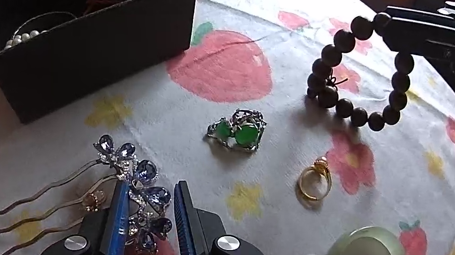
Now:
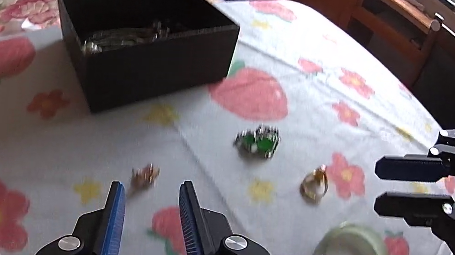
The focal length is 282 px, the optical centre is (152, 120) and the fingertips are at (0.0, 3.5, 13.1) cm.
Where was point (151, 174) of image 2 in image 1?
[94, 201]
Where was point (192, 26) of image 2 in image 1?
out of view
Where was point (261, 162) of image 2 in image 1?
[242, 160]
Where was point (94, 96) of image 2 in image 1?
[21, 100]
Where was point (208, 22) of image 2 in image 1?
out of view
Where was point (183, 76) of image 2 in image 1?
[130, 57]
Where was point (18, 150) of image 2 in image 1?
out of view
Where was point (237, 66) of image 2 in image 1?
[203, 31]
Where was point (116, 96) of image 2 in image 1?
[46, 98]
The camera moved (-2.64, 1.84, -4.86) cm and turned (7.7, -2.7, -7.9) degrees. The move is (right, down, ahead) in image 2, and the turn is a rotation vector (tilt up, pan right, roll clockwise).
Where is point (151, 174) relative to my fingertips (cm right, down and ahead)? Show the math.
Same point in image 1: (94, 201)
Lens distortion: small
With the camera's turn undone = (94, 201) rotated by (-7.7, 2.7, 7.9) degrees = (92, 234)
Disparity in y = 234 - 174 = 60 px
Pixels from centre = 234 - 120 = 114 px
Depth = (focal length * move down - pixels from centre * move ahead) / disparity = (282 * 1.84 - 114 * (-4.86)) / 60 = (518.88 - (-554.04)) / 60 = 1072.92 / 60 = 17.9 cm
Right of the camera = (x - centre x) * depth / focal length = (151 - 152) * 17.9 / 282 = -0.1 cm
Down from the camera = (y - centre y) * depth / focal length = (174 - 120) * 17.9 / 282 = 3.4 cm
Offset = (right, down, depth) - fingertips = (-0.1, 3.4, 17.9) - (0.0, 3.5, 13.1) = (-0.1, -0.1, 4.8) cm
Between the fingers? no
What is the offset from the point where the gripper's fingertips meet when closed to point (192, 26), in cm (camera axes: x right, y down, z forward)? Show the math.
Same point in image 1: out of view, so can't triangulate
Estimated depth ≈ 26.7 cm
Right of the camera ≈ 3.9 cm
Down from the camera ≈ -9.3 cm
Offset = (right, down, depth) - fingertips = (3.9, -9.3, 26.7) - (0.0, 3.5, 13.1) = (3.9, -12.8, 13.6) cm
Between the fingers? no
